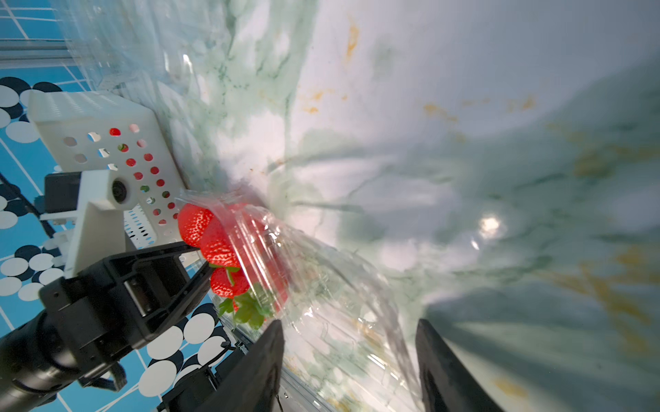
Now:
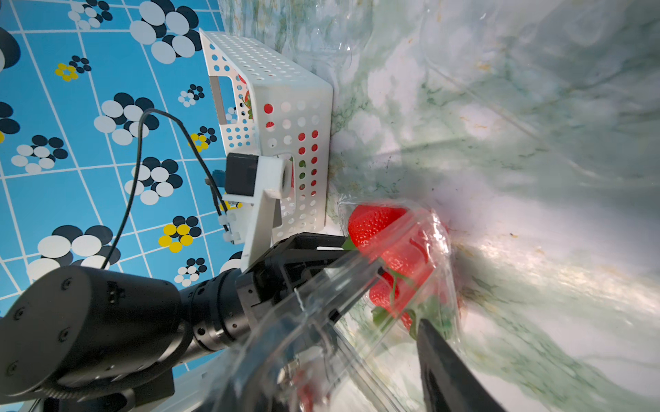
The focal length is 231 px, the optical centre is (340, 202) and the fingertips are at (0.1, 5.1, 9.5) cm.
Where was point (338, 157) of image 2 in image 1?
[183, 171]
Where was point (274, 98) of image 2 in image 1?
[73, 130]
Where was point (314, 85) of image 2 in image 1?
[126, 112]
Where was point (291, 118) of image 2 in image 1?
[107, 147]
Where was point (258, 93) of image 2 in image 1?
[45, 128]
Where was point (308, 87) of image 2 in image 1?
[117, 115]
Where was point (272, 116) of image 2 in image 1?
[78, 148]
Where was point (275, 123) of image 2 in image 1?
[85, 154]
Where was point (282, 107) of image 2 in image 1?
[89, 137]
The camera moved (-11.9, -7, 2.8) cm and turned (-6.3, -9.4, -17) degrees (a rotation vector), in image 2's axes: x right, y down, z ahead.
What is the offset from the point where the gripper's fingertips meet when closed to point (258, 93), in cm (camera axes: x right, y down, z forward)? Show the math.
In image 1: (45, 128)
Lens distortion: small
Corrected for the turn = (45, 128) rotated by (6.3, 9.4, 17) degrees = (147, 44)
Parallax in x = 147 - 258 = -111 px
Pixels from centre = 147 - 340 = -193 px
Depth = (focal length × move right - pixels from centre × move ahead) / parallax = (231 × (-11.9) - (-193) × 2.8) / (-111) = (-2748.9 - (-540.4)) / (-111) = -2208.5 / (-111) = 19.9 cm
Right of the camera ≈ -7.1 cm
Down from the camera ≈ -8.8 cm
Offset = (right, down, depth) - fingertips = (-7.1, -8.8, 19.9) - (0.1, 5.1, 9.5) = (-7.2, -13.9, 10.4) cm
Is that point where the fingertips would close? no
